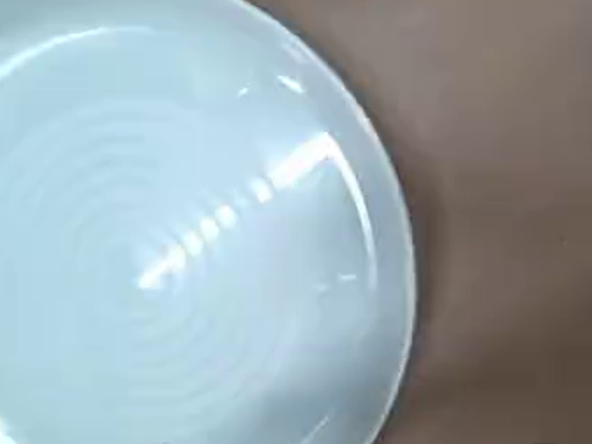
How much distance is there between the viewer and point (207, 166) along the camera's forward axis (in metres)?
0.225

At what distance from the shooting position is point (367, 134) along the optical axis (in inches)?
8.08

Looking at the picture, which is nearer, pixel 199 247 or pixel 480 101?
pixel 480 101

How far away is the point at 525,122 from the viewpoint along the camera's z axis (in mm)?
202

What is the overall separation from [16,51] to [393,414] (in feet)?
0.551

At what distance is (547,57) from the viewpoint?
19.8 centimetres

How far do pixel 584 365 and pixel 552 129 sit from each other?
0.074 metres

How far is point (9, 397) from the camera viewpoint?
246 millimetres

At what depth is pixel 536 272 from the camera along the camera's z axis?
0.666ft

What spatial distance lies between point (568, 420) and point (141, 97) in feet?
0.558

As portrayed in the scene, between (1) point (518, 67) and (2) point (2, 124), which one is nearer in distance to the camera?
(1) point (518, 67)

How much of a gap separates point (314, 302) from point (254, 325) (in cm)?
2.1

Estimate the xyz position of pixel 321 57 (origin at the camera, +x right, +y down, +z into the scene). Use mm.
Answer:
(8, -51, 215)

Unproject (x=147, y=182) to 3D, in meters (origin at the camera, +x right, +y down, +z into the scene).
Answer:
(-0.047, -0.012, 0.230)

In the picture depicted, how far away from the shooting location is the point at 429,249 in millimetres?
210

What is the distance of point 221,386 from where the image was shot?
0.228 m

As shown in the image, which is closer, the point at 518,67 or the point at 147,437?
the point at 518,67

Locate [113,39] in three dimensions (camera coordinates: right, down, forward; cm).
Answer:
(-5.6, -5.7, 22.9)

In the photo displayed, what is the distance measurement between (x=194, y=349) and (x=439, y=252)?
8.6 cm

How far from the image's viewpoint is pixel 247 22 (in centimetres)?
21.4

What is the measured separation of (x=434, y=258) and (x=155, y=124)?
0.323ft
